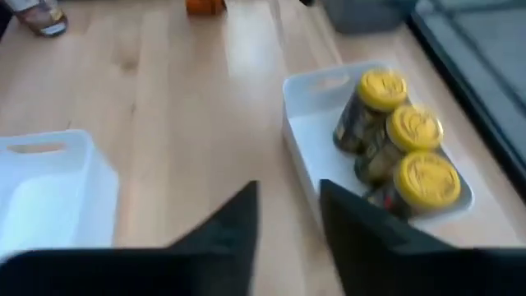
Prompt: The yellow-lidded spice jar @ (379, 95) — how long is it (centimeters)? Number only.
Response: 10.9

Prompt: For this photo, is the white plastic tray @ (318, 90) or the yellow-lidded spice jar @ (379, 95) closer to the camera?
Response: yellow-lidded spice jar

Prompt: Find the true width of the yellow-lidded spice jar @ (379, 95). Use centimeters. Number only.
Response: 4.1

